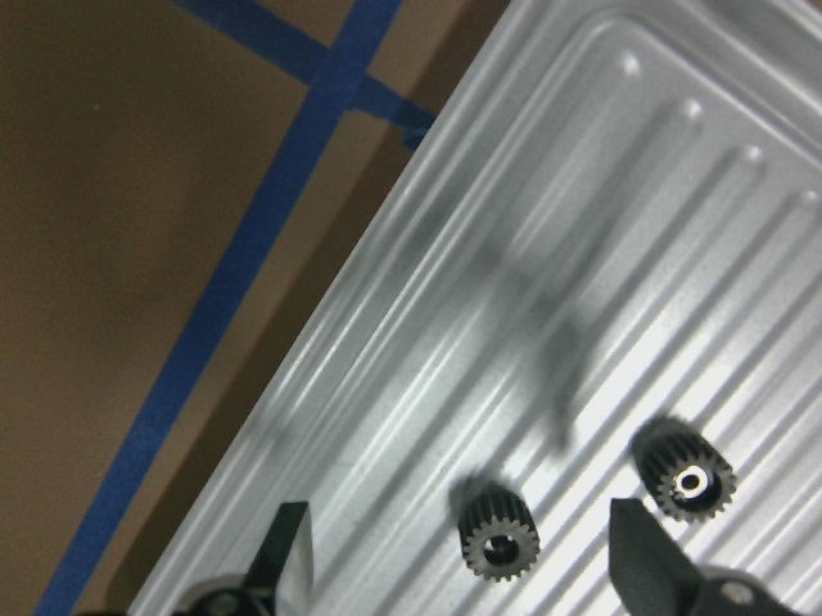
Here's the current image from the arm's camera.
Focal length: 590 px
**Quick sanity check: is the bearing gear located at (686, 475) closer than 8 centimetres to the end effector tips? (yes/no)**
yes

